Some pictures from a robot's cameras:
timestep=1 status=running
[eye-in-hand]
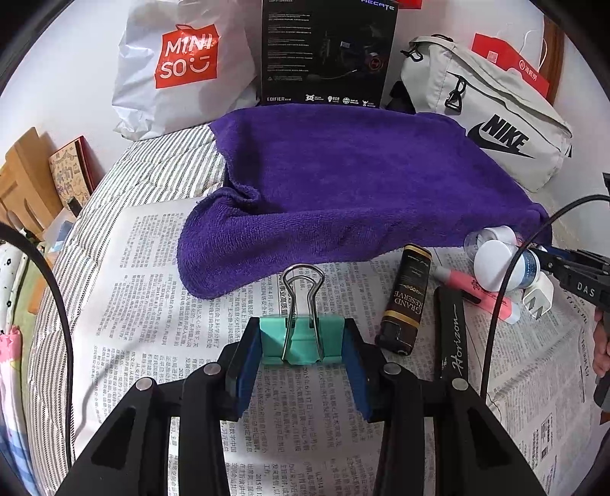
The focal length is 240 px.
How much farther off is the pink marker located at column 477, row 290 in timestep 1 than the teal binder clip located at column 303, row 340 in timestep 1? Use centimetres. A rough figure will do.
~2 centimetres

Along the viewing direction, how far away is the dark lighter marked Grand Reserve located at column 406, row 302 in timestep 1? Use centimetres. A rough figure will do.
~13 centimetres

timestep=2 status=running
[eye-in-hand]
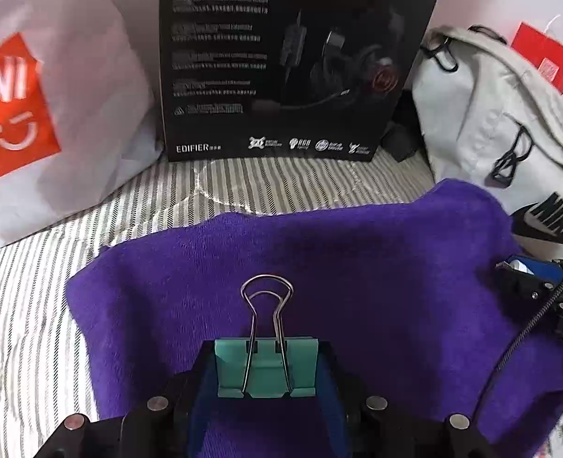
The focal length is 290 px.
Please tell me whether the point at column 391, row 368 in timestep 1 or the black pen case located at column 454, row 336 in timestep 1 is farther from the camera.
the black pen case located at column 454, row 336 in timestep 1

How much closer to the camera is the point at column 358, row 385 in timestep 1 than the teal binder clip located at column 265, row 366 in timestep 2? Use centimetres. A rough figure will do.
3 centimetres

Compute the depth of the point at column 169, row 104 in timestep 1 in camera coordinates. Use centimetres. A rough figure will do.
~23 centimetres

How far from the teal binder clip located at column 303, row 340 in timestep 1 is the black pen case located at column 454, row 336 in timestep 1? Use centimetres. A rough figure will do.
~9 centimetres

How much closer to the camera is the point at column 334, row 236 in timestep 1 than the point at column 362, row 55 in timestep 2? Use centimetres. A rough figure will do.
6 centimetres

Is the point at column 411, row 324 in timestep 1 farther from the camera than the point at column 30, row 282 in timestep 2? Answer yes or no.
no

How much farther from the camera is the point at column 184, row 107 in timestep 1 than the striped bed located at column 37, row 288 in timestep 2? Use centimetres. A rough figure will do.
10 centimetres

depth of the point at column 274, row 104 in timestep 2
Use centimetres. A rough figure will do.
~22 centimetres

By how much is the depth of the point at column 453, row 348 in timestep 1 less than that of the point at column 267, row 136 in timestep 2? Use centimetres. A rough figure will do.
14 centimetres

